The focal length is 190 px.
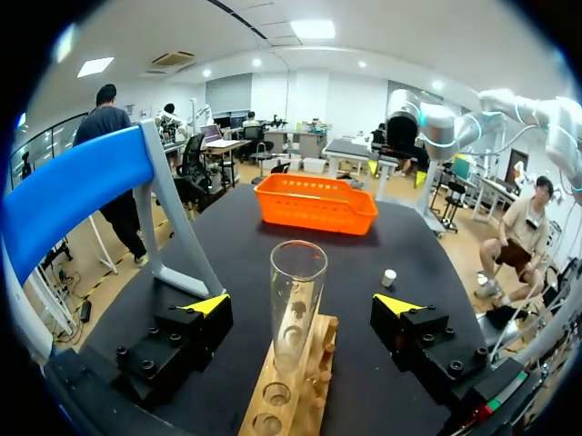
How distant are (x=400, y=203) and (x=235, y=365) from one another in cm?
266.1

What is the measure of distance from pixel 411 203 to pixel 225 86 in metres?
5.76

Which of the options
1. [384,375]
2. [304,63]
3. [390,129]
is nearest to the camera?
[384,375]

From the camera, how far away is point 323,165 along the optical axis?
3.48m

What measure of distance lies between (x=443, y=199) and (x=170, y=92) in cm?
699.4

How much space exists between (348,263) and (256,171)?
3.42 meters

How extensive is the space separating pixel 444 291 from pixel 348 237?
0.26 meters

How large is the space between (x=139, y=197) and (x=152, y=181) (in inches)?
2.39

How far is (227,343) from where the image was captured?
21.3 centimetres

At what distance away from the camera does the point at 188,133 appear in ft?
6.91

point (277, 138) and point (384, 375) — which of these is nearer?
point (384, 375)

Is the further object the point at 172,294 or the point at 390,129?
the point at 390,129

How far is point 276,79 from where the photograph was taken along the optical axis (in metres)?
4.08

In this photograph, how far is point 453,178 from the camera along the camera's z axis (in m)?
1.79

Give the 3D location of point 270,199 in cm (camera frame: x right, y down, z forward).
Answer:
(-6.8, -6.3, 43.5)

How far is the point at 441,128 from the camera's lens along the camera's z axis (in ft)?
1.22

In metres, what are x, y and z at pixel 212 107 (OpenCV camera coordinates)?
(-2.718, -3.704, 4.685)

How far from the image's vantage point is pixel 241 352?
8.08 inches

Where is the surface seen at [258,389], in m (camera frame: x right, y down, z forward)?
(-0.032, 0.127, 0.109)

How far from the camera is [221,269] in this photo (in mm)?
334

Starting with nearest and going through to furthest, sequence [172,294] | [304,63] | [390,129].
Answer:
[172,294]
[390,129]
[304,63]

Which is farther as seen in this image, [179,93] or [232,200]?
[179,93]

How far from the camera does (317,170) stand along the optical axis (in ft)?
11.53
